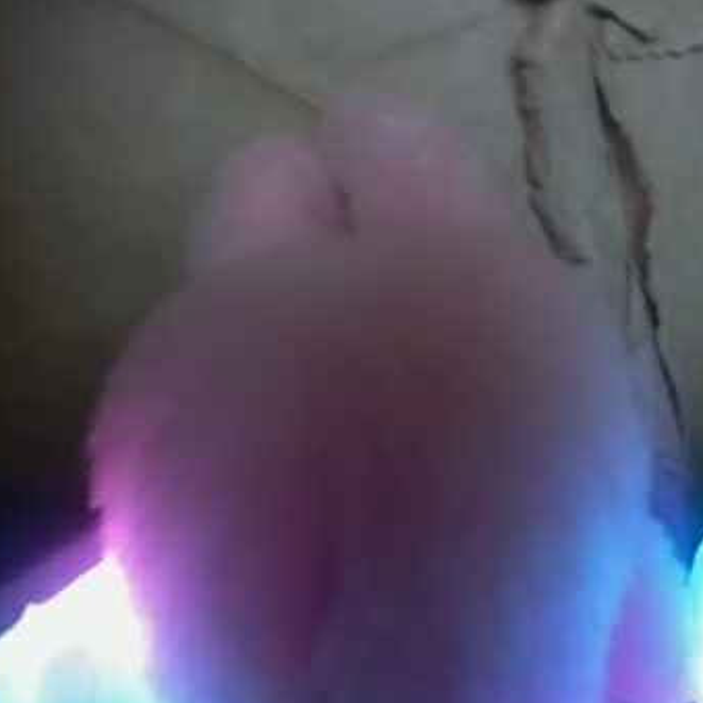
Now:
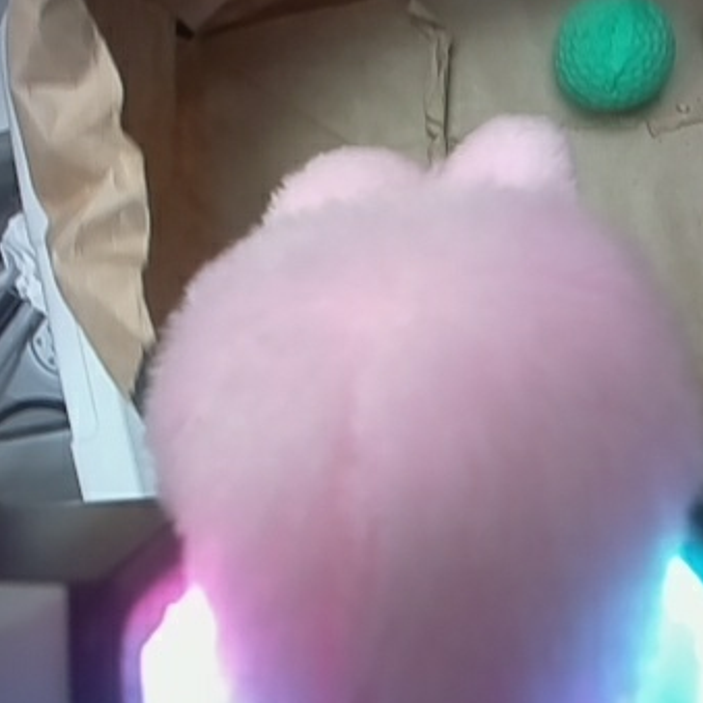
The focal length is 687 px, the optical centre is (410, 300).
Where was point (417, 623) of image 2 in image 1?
moved
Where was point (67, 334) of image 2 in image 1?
out of view
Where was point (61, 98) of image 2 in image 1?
out of view
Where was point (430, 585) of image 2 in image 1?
moved
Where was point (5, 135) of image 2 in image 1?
out of view
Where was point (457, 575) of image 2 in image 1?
moved
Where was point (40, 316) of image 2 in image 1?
out of view
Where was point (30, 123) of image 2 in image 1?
out of view
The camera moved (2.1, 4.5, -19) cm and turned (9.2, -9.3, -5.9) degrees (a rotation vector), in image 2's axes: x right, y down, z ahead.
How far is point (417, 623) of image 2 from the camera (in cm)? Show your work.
In image 1: it moved, so can't triangulate
Depth ≈ 5.9 cm
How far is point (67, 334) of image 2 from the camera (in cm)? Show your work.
In image 1: out of view, so can't triangulate
Depth ≈ 28.5 cm
